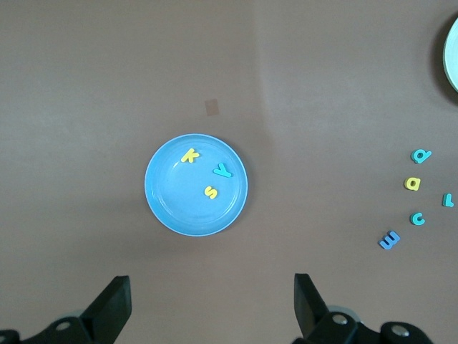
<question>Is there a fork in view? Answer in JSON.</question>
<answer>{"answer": "no"}</answer>
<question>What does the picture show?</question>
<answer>A plain grayish-brown surface with a blue plate holding a few yellow and teal letters, more colorful letters to the right, part of another round light-colored item at the edge, and two black gripper arms at the bottom.</answer>
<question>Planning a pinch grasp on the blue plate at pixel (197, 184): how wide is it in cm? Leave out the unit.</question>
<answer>19.8</answer>
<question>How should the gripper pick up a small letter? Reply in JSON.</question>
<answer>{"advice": "Approach from above, close the fingers gently on the letter's sides, then lift straight up."}</answer>
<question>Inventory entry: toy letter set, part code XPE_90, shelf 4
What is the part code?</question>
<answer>XPE_90</answer>
